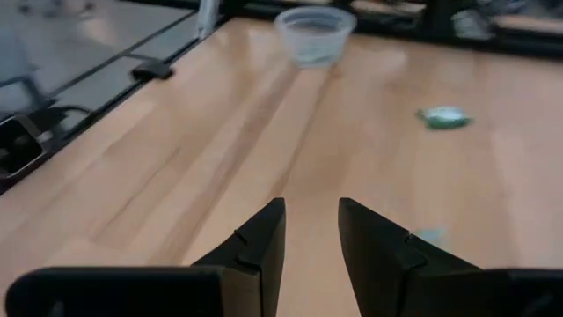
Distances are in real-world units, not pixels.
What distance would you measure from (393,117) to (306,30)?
18.8 centimetres

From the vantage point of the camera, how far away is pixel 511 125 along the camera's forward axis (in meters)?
0.315

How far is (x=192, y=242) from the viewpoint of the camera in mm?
215

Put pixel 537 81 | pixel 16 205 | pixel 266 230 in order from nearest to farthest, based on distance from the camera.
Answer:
pixel 266 230 → pixel 16 205 → pixel 537 81

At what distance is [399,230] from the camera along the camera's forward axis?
76mm

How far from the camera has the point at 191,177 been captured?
0.261 m

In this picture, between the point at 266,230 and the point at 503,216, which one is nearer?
the point at 266,230

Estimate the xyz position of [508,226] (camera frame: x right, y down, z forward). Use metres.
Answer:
(0.179, 0.053, 0.224)

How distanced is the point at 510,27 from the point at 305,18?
1.131 feet

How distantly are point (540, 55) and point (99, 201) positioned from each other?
1.989 ft

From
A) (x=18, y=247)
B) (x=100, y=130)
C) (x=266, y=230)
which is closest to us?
(x=266, y=230)

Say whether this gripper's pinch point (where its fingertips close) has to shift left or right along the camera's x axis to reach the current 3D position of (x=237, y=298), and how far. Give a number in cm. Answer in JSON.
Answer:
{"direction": "left", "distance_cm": 1.7}

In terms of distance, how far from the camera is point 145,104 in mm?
342

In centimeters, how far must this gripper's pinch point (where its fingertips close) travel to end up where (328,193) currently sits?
14.2

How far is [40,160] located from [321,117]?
286 mm

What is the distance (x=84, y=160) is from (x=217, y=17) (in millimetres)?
364

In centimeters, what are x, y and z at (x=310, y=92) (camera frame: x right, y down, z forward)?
(3.4, -8.6, 36.0)

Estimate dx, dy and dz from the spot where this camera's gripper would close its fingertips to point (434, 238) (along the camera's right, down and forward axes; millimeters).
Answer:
(105, 41, 107)

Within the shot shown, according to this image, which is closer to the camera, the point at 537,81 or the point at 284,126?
the point at 284,126

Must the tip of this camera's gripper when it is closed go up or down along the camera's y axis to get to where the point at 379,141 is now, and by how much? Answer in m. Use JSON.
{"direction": "up", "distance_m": 0.038}

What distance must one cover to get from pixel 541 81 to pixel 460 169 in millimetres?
242

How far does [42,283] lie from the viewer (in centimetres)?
3.5

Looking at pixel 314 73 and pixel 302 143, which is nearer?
pixel 302 143

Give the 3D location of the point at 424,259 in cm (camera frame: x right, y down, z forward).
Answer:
(3.1, 2.1, 6.1)

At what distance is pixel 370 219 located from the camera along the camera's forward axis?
0.275 ft

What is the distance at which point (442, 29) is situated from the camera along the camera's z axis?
0.448 m

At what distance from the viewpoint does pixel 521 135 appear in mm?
303
